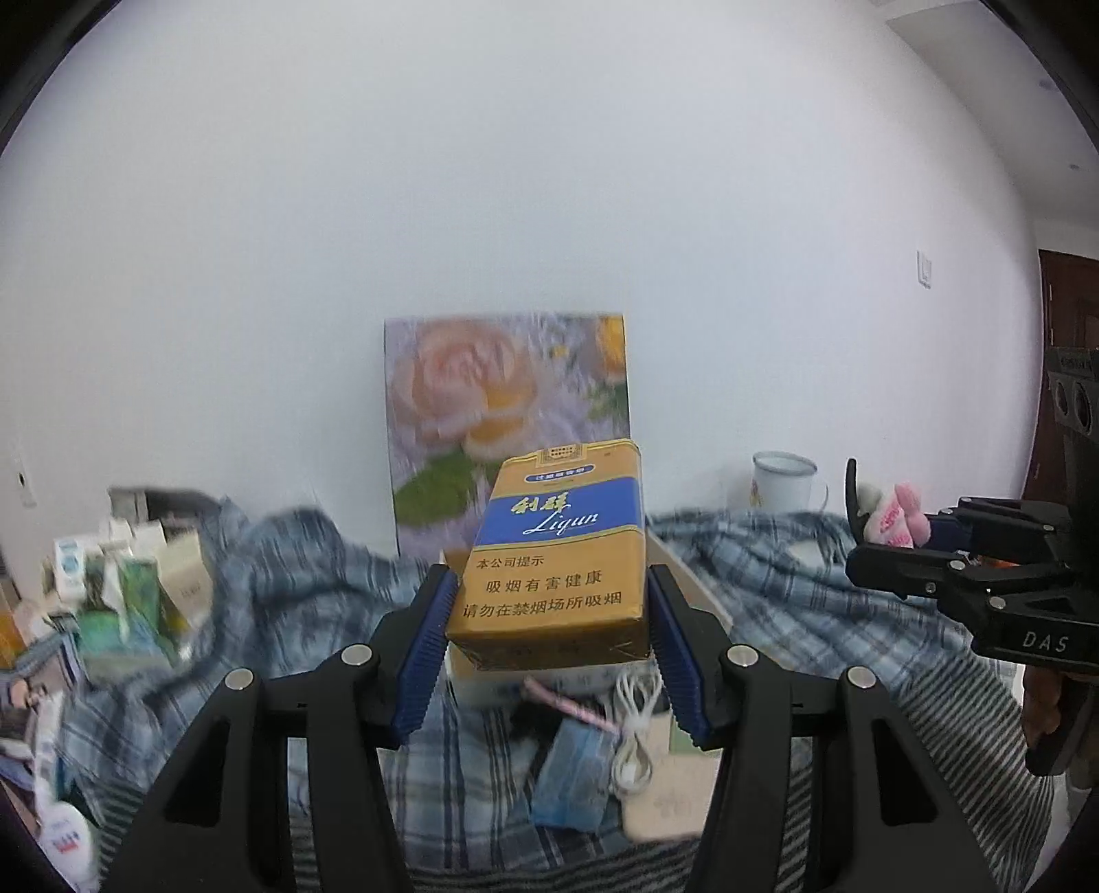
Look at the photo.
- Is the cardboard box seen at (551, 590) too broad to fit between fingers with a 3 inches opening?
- No.
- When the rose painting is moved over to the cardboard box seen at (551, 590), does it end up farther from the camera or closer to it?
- Closer.
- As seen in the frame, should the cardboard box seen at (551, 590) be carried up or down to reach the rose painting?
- Up.
